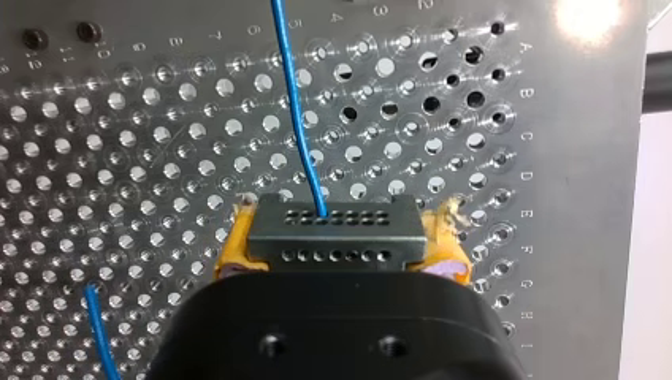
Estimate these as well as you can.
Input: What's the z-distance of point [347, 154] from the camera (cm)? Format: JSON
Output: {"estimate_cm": 25.3}
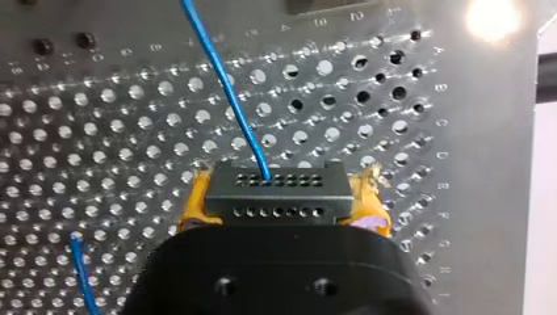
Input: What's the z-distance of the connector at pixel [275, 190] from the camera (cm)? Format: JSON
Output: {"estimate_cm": 11.2}
